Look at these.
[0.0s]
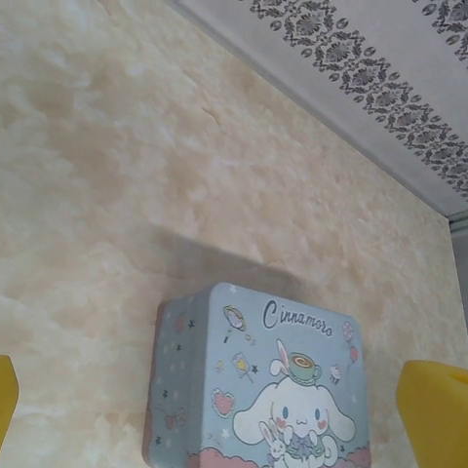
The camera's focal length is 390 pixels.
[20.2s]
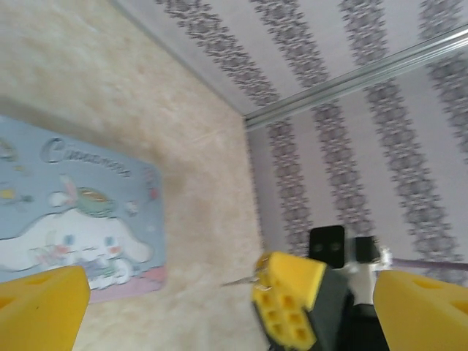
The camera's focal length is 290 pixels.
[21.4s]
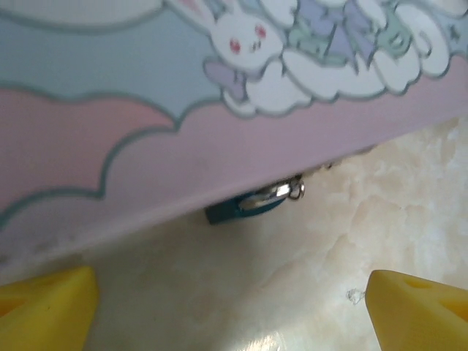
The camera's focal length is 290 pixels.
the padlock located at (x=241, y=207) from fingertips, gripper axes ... right by 0.3 centimetres, up by 2.0 centimetres, forward by 1.4 centimetres
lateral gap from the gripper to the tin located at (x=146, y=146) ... left by 1.1 centimetres
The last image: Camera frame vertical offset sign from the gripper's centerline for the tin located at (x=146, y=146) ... up
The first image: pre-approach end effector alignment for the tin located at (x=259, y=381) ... right by 3.6 centimetres, down by 13.2 centimetres
